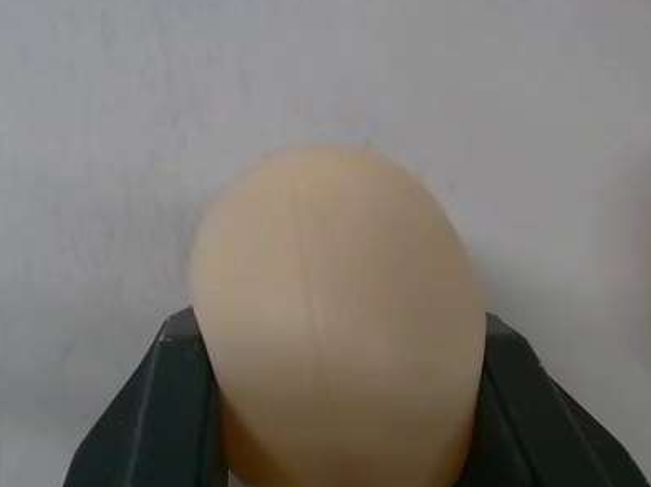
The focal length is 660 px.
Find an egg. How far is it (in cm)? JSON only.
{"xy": [338, 302], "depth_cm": 7.0}
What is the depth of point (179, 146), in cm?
11.4
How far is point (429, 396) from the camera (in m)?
0.07
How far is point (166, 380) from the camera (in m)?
0.08
